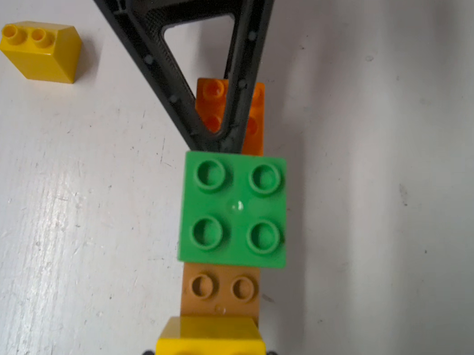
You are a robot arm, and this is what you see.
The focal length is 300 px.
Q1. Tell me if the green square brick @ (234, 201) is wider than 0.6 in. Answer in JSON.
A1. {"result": true}

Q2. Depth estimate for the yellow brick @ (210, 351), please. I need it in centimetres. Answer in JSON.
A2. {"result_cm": 8.6}

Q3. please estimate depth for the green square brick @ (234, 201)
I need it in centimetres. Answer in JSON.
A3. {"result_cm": 9.9}

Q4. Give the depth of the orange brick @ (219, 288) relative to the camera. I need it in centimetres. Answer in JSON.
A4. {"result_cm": 11.0}

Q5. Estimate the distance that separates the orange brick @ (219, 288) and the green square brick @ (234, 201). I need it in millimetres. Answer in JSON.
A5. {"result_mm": 32}

